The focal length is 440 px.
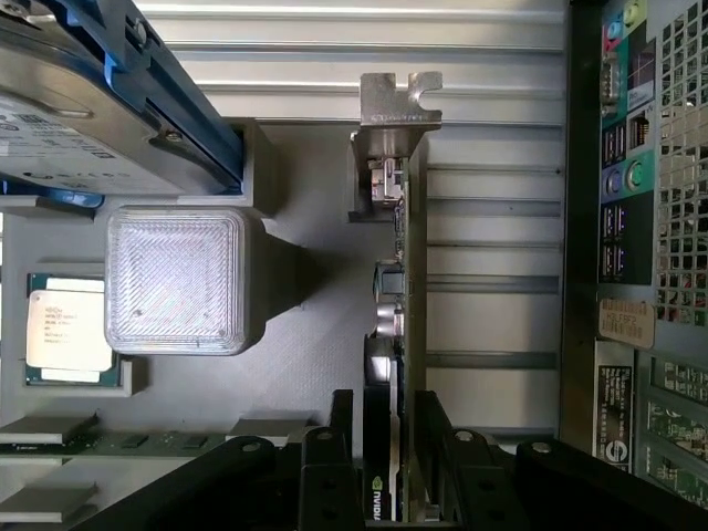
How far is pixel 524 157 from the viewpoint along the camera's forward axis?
22.5cm

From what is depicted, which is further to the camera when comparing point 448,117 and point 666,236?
point 448,117

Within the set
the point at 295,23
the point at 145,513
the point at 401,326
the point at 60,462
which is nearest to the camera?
the point at 145,513

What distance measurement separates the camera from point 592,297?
204 millimetres

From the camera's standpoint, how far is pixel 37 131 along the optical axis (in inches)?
4.94

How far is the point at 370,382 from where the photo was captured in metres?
0.153

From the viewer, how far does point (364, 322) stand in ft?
0.721

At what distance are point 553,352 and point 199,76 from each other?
23.3 cm

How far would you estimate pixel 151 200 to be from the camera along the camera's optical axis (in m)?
0.217

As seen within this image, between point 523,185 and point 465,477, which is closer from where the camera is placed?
point 465,477

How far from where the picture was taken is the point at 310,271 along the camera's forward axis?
21.9cm

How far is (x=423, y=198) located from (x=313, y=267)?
0.214ft

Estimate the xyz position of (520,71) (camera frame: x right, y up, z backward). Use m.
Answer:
(0.086, 0.103, -0.225)

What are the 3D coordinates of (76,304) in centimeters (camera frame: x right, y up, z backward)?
(-13.2, -1.6, -20.6)

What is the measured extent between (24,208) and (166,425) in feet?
0.397

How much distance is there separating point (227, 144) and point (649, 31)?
171 mm

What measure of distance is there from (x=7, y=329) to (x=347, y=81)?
0.217 metres

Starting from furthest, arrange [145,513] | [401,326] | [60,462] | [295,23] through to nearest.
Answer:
[295,23], [60,462], [401,326], [145,513]

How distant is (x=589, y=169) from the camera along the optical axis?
7.96 inches

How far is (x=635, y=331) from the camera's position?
17.5 centimetres

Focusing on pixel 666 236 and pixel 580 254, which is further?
pixel 580 254

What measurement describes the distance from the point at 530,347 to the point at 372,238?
9.9cm

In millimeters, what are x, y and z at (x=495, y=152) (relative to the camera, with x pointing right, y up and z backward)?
(72, 61, -225)
